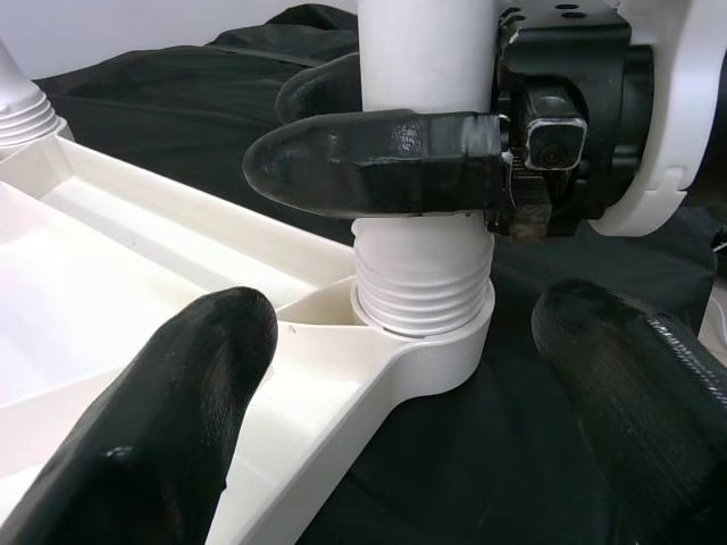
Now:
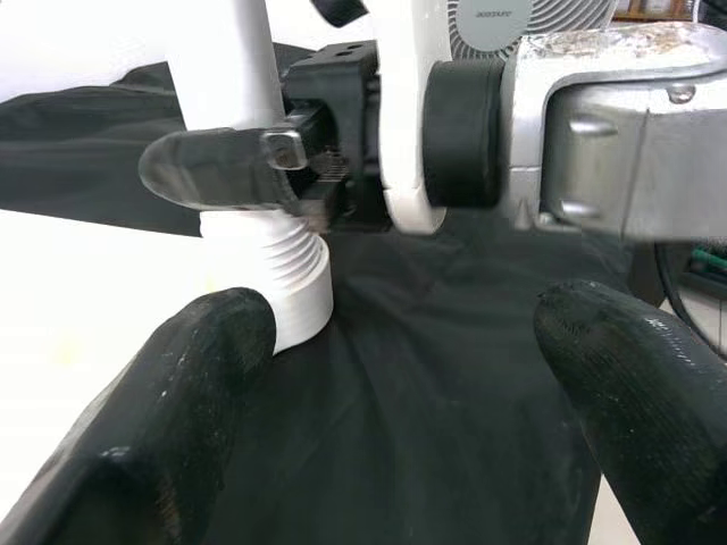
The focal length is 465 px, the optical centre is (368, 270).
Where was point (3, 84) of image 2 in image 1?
[113, 42]
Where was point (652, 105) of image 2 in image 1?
out of view
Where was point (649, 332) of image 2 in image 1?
on the gripper
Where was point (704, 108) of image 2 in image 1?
out of view
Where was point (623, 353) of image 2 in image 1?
on the gripper
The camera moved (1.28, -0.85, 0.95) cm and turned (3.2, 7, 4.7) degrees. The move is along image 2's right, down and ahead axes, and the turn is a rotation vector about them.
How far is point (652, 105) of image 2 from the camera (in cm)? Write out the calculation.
Same point in image 1: out of view, so can't triangulate
Estimated depth: about 10.7 cm
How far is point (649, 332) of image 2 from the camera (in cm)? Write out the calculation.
Same point in image 1: it moves with the camera, so can't triangulate
Estimated depth: about 6.9 cm
